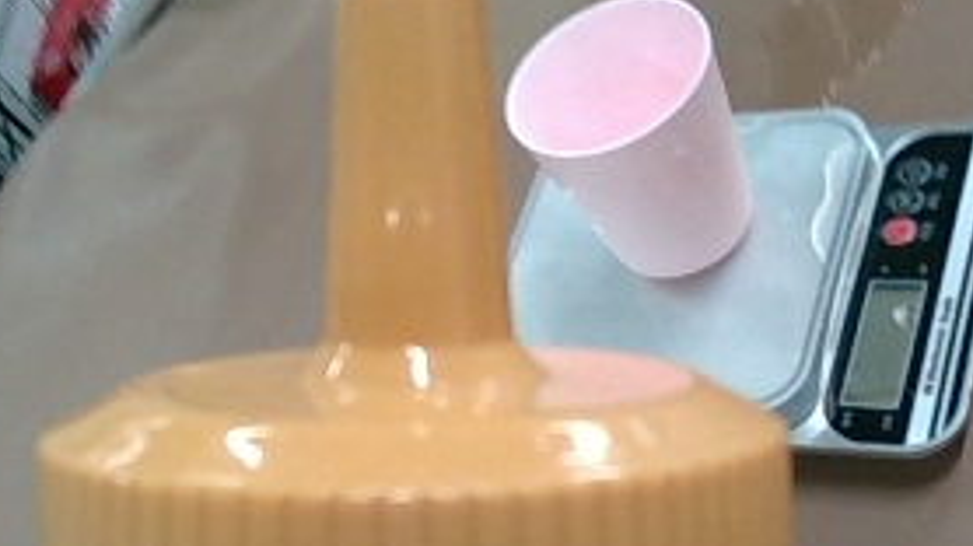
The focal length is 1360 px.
| the cup physical width | 0.064 meters. |
| physical length of the cup | 0.104 meters. |
